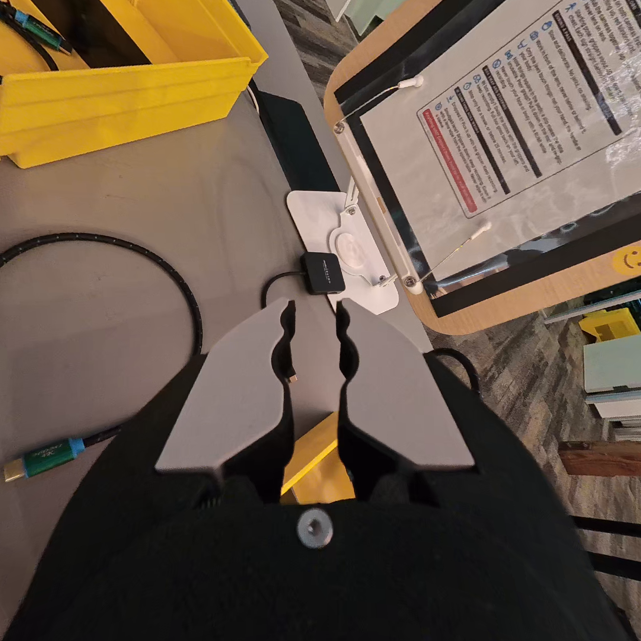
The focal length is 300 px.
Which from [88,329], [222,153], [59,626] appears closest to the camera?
[59,626]

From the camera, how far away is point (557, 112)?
26.3 cm

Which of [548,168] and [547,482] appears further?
[548,168]

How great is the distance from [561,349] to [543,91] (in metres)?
4.011

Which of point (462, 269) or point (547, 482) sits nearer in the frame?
point (547, 482)

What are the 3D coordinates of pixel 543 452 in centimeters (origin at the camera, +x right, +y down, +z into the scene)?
(168.0, 99.5, 226.7)

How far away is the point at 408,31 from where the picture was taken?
0.308 metres

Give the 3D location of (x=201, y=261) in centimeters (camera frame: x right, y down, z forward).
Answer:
(-13.4, -6.7, 33.9)

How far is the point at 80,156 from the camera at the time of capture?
0.297 m

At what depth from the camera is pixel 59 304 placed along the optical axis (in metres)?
0.250

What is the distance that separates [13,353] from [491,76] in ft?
1.541

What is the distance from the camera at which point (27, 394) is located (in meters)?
0.222

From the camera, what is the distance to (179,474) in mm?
63

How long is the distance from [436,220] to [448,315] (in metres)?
0.102

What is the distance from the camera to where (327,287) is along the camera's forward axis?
42.1cm

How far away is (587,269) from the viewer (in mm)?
272

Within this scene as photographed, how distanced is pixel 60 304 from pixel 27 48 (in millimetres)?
269

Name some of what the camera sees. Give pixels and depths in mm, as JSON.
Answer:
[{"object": "small black switch", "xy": [322, 273], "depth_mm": 425}, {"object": "laminated sheet", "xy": [503, 116], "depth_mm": 281}, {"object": "yellow bin", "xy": [117, 105], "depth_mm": 269}]
